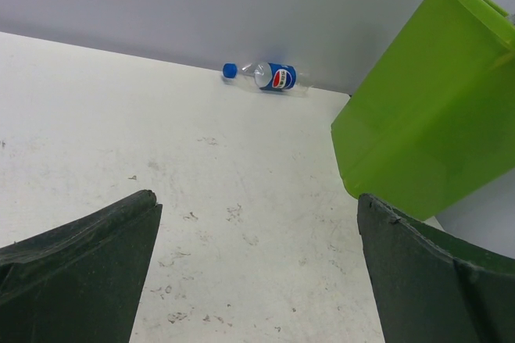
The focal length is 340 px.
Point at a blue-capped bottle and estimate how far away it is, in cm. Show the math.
Location: (266, 76)
Opposite edges: (265, 90), (267, 63)
Apparent span = sqrt((267 - 265)^2 + (90 - 63)^2) = 27 px
Real span: about 5.9 cm
Depth = focal length * real span / apparent span = 340 * 5.9 / 27 = 74.3 cm
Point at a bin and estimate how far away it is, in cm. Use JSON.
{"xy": [473, 96], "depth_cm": 48.6}
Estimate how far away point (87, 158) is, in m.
0.446
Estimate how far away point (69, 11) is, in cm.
53.8
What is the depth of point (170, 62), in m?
0.684
